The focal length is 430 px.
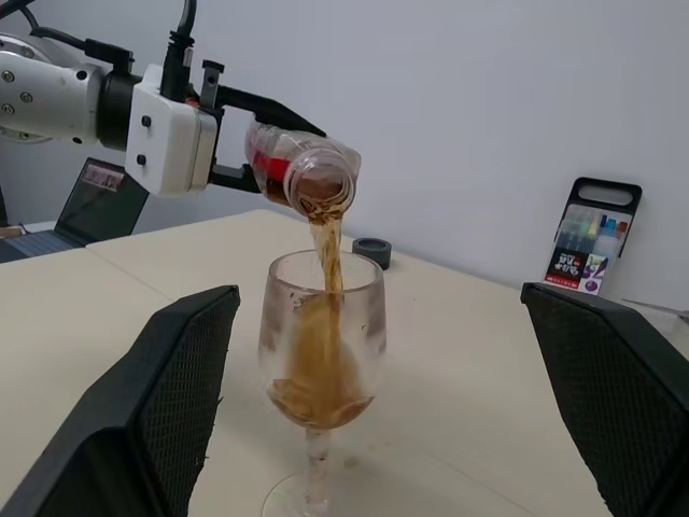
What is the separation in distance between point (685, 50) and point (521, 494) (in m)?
0.56

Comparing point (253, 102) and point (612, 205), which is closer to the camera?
point (253, 102)

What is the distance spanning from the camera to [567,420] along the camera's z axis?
0.08m

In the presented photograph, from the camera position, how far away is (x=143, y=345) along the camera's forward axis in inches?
2.74

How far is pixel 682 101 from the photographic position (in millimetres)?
526

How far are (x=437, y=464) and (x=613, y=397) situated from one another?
0.29 metres

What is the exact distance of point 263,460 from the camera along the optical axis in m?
0.32

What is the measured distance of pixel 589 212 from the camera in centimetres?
58.1

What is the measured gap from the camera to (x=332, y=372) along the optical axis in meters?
0.21

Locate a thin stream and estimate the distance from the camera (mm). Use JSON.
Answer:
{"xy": [325, 253], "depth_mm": 221}

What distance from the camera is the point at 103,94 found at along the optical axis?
0.24 metres

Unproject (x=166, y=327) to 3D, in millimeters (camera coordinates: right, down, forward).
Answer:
(-30, 12, 73)

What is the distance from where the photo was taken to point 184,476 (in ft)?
0.23

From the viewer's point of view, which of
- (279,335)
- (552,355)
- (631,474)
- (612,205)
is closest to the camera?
(631,474)

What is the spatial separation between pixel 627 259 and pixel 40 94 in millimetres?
688

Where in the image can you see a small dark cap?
[371,253]

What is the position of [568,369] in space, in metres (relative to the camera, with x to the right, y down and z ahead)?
(0.046, 0.022, 0.083)

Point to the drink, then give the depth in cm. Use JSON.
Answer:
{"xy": [320, 372], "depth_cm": 21.3}

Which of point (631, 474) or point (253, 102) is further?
point (253, 102)

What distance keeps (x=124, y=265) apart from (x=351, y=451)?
46.5cm
